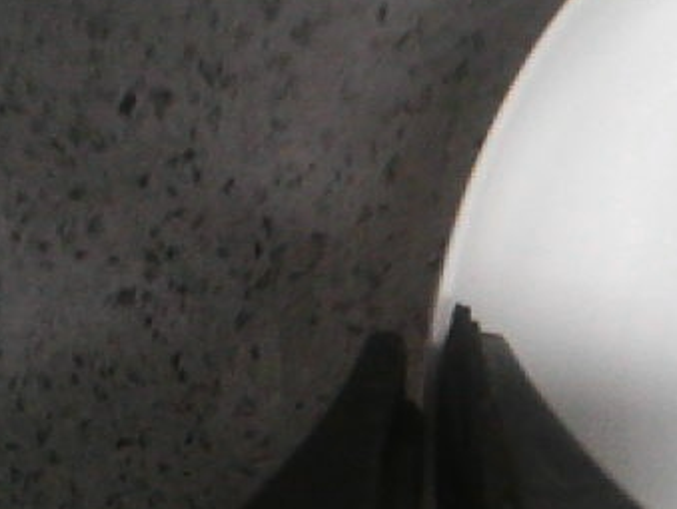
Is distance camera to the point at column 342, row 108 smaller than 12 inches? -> yes
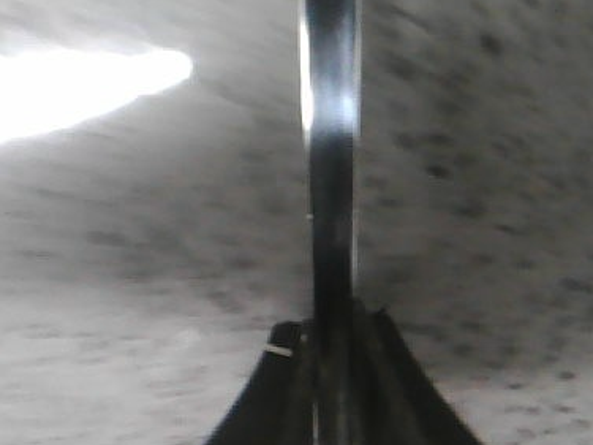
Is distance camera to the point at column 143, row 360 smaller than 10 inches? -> yes
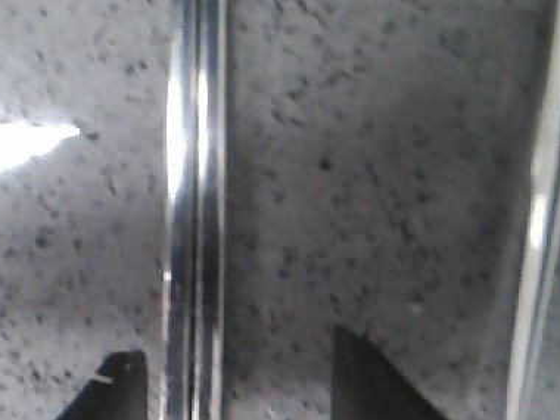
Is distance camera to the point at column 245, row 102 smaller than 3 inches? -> no
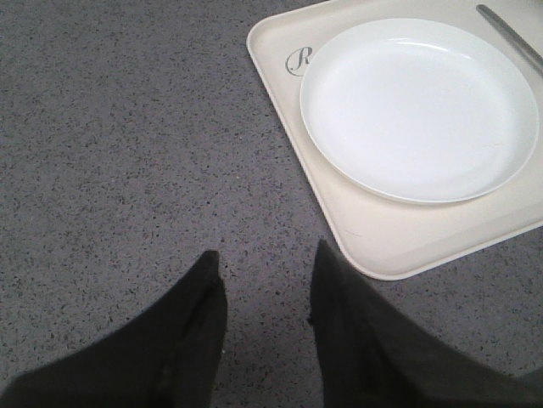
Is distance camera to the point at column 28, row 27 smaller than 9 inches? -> no
